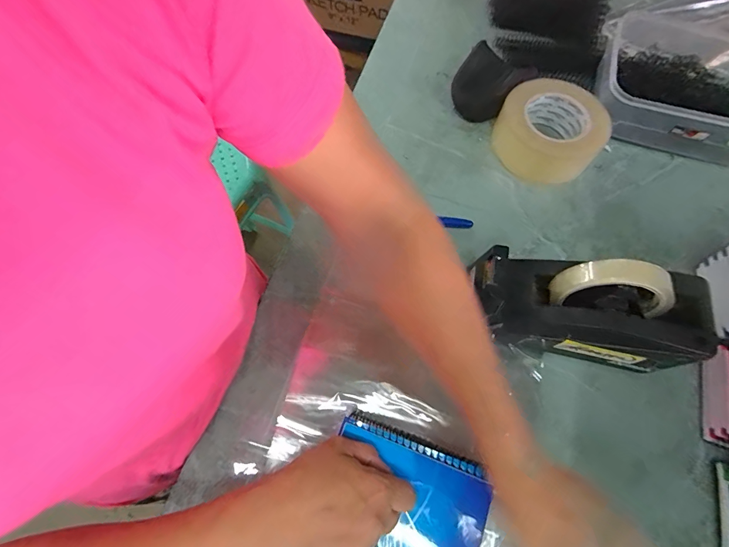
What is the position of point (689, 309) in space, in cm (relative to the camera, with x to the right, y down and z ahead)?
(29.5, 3.3, 35.3)

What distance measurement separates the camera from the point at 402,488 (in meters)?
0.280

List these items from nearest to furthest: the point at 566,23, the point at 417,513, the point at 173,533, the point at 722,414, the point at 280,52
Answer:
the point at 280,52 < the point at 173,533 < the point at 417,513 < the point at 722,414 < the point at 566,23

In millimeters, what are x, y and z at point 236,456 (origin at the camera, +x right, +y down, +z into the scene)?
(-126, 180, 361)

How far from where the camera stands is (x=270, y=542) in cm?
23.3

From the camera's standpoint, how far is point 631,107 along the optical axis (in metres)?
0.478

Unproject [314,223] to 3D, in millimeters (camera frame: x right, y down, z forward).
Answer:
(-63, -60, 461)

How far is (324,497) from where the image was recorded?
0.822 ft

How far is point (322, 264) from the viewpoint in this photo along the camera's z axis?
441mm

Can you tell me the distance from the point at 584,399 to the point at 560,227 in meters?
0.205

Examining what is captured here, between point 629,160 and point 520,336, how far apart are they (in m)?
0.341

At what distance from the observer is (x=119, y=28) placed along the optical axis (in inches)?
5.12

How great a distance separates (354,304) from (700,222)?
45.6 centimetres

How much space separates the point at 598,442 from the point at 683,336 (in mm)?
135

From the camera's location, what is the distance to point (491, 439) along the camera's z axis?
25.9 centimetres

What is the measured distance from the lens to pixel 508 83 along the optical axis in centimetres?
52.0

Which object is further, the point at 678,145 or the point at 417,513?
the point at 678,145

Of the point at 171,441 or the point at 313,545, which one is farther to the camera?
the point at 171,441

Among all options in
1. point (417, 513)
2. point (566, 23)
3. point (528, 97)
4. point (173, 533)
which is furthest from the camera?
point (566, 23)

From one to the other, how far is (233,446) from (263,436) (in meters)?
0.030

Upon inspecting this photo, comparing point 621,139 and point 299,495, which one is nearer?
point 299,495

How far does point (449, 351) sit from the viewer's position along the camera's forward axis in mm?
266

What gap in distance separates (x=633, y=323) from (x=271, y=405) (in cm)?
34.9
